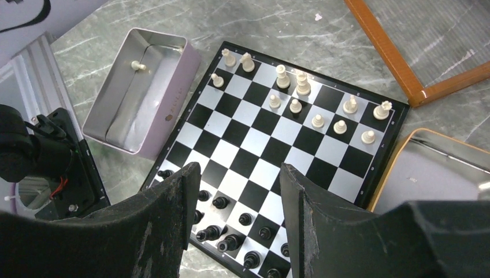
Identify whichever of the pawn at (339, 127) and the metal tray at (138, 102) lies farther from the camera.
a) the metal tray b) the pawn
a
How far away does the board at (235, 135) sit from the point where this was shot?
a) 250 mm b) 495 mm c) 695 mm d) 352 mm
d
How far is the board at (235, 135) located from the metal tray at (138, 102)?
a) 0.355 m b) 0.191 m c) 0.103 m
b
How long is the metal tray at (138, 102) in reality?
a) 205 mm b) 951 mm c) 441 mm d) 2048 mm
a
